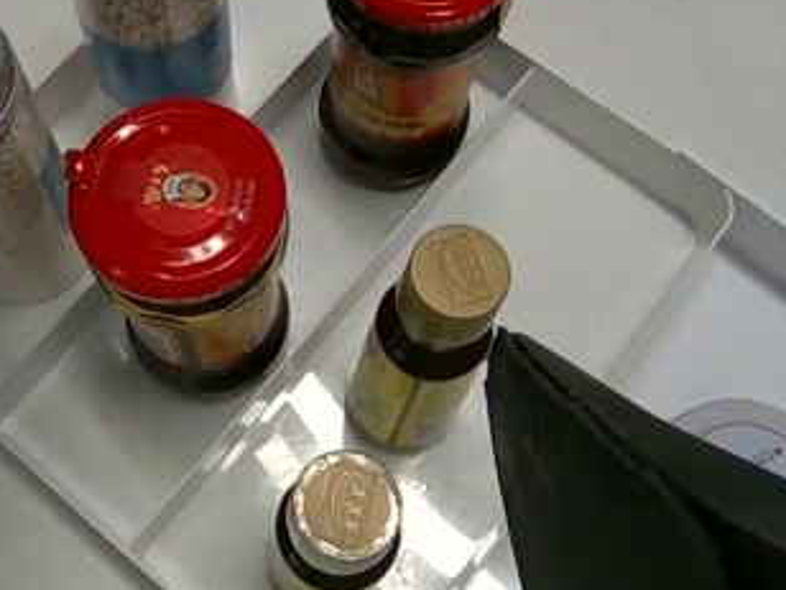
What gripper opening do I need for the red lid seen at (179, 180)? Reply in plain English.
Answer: 64 mm wide.
